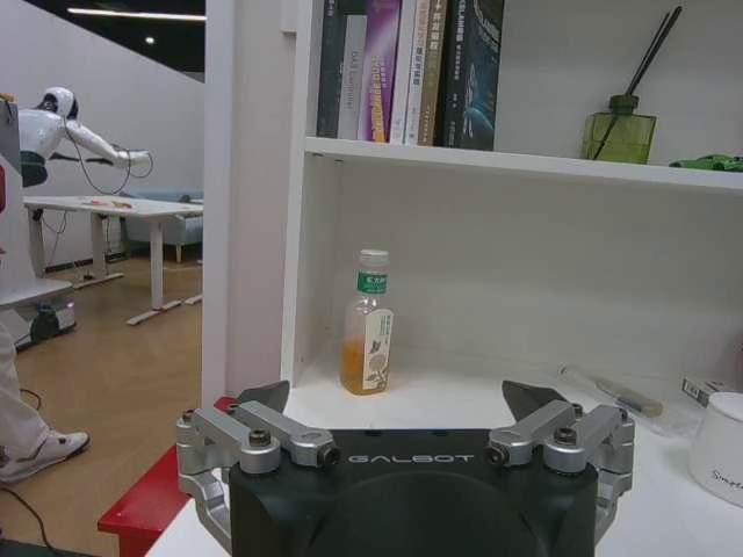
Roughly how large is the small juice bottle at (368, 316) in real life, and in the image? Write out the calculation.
True size ≈ 20.3 cm
Edges: (362, 393), (374, 250)
Size in pixels = √((374 − 362)² + (393 − 250)²) = 144 px
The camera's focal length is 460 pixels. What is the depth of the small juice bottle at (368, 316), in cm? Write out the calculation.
Distance = focal length × true size ÷ size in pixels = 460 × 20.3 ÷ 144 = 64.8 cm
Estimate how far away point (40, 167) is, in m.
2.521
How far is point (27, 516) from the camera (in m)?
1.355
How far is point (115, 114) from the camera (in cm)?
466.5
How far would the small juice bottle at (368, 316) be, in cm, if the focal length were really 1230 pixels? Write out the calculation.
Distance = focal length × true size ÷ size in pixels = 1230 × 20.3 ÷ 144 = 173.4 cm
